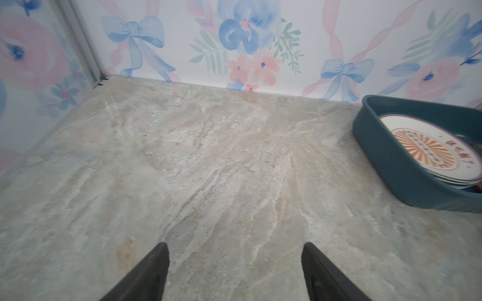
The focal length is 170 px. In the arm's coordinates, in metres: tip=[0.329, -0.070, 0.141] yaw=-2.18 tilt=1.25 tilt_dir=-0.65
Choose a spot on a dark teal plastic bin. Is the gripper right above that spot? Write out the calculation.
Dark teal plastic bin: at (422, 191)
Where the gripper would land: (224, 288)
Gap right in the picture ≈ 0.294 m
Gap up in the picture ≈ 0.109 m
Picture right, in the arm's axes = (cos(yaw), sin(yaw)) = (cos(-2.18), sin(-2.18)) = (-0.572, -0.820)
Picture up, in the arm's axes = (-sin(yaw), cos(yaw)) = (0.820, -0.572)
Move = gap right · picture right + gap up · picture up = 0.294 · (-0.572, -0.820) + 0.109 · (0.820, -0.572) = (-0.079, -0.303) m
Target = tip + move = (0.329, -0.070) + (-0.079, -0.303) = (0.250, -0.373) m
Length of the move = √((-0.079)² + (-0.303)²) = 0.313 m
Lined up (within 0.02 m)? 0.313 ≥ 0.02, so no
